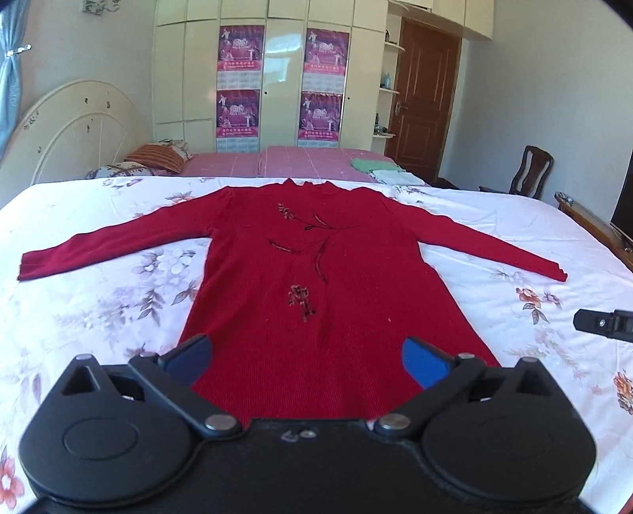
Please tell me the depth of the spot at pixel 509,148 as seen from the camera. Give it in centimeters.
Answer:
210.7 centimeters.
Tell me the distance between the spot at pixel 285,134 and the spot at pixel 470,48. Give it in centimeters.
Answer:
239.5 centimeters.
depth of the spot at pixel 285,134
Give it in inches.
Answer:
94.6 inches.
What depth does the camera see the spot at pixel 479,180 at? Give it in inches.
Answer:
103.3 inches.
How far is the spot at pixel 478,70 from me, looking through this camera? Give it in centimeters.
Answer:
218.4 centimeters.
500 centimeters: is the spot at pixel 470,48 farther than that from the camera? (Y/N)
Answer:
N.
